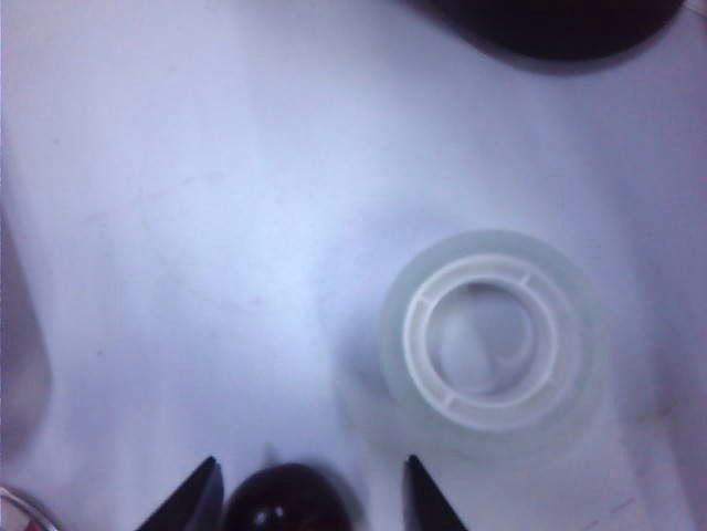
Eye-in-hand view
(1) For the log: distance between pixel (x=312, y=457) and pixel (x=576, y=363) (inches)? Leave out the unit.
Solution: 2.5
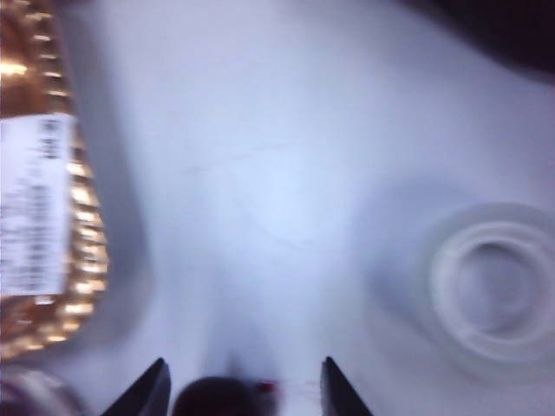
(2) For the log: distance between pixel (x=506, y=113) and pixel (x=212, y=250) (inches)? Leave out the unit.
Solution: 4.3
